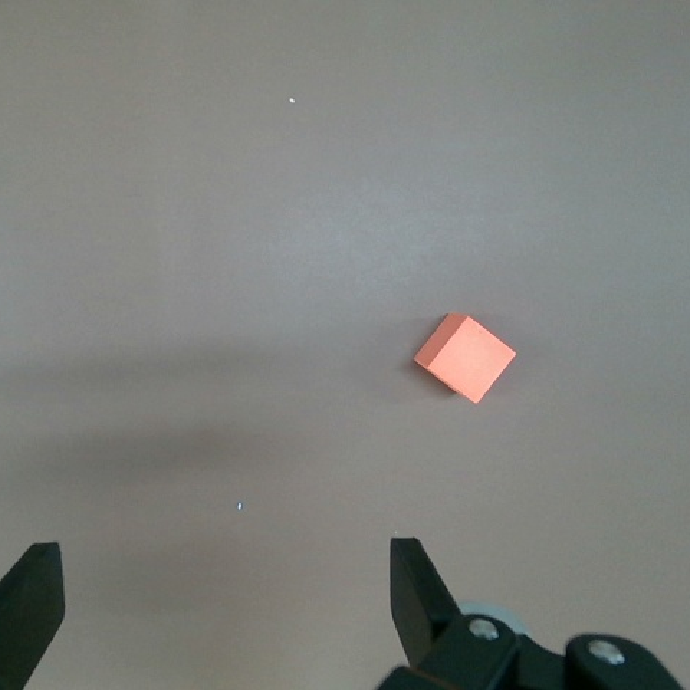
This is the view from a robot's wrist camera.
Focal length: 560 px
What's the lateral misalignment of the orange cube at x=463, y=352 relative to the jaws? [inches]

Right by 8.0 in

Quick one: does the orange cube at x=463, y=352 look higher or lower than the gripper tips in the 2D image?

Higher

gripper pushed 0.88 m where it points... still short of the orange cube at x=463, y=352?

No

